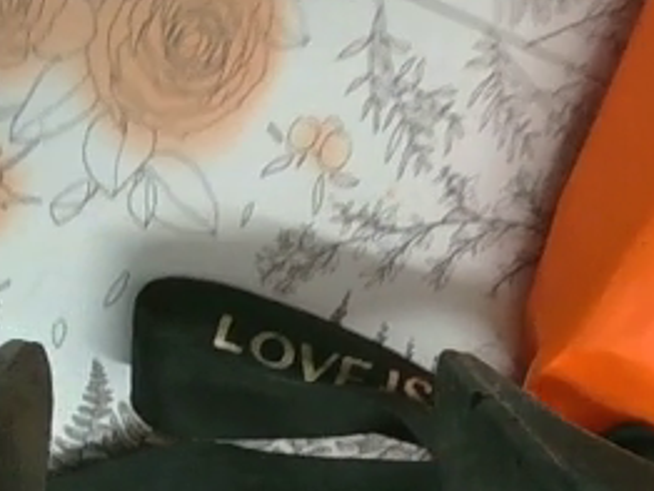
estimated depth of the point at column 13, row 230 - 188 mm
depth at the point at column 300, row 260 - 235 mm
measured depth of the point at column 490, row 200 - 265 mm
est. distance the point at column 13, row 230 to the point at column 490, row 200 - 131 mm
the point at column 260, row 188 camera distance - 220 mm
